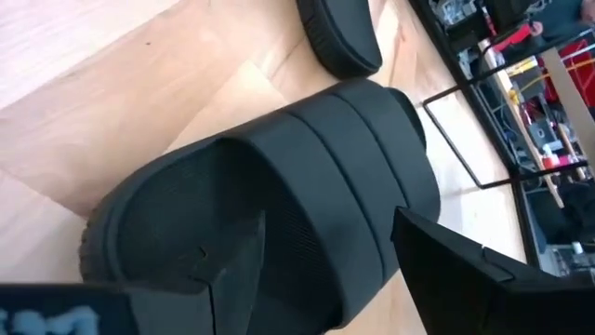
Which of the sticking-out slide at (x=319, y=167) or the textured footbed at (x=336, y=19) has the larger y coordinate if y increases downward in the image?
the sticking-out slide
If a scanner read this picture from top to bottom, which of the textured footbed or the sticking-out slide would get scanned last?
the sticking-out slide
